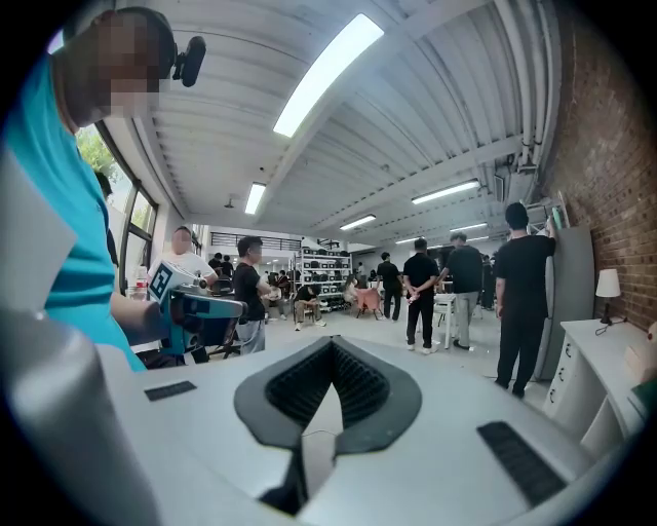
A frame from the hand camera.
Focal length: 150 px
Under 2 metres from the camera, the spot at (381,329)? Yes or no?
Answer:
No
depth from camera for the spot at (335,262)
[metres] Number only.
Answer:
5.338
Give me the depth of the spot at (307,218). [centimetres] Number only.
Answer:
456.0
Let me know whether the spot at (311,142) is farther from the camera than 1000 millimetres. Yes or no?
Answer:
Yes
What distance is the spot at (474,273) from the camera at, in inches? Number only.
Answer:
69.5
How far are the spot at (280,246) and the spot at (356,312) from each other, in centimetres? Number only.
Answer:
365.8
